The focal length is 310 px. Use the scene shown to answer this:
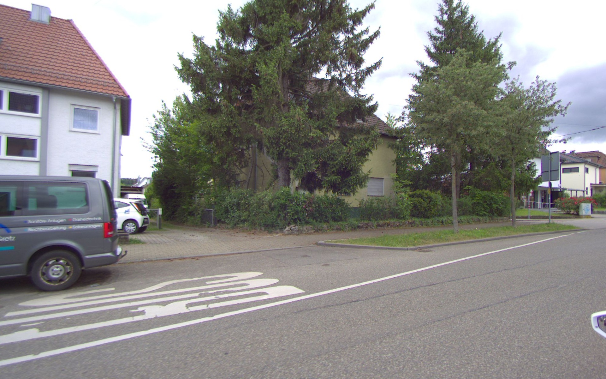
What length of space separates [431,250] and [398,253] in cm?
121

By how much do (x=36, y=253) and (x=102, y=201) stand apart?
1290 millimetres

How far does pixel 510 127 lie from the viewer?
15.4 metres

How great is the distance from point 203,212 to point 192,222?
1685 millimetres

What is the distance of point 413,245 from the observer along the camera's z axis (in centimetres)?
995

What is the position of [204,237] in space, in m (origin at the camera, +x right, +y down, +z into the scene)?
(-3.60, 1.57, 11.17)

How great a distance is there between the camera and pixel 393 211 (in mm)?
15925

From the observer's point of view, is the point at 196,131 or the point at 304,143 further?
the point at 196,131

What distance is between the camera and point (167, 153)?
21134 mm

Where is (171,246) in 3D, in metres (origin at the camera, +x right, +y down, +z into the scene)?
(-3.98, 1.57, 9.28)

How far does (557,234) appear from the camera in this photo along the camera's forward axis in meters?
12.5

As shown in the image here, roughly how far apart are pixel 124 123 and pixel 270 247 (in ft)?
58.0

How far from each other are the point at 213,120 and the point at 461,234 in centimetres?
1087

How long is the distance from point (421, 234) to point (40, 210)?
1096 centimetres

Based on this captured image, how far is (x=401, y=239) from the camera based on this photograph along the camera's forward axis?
10842 millimetres

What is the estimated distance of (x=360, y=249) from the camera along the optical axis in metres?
9.54

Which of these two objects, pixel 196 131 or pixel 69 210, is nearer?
pixel 69 210

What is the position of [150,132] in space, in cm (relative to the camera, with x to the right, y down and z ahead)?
(-1225, -452, 2451)

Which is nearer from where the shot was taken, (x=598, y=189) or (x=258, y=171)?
(x=258, y=171)

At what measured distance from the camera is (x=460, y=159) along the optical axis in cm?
2010

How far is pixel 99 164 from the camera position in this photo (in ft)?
50.7

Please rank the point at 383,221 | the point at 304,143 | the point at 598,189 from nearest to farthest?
the point at 304,143, the point at 383,221, the point at 598,189

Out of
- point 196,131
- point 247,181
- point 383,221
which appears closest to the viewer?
point 383,221
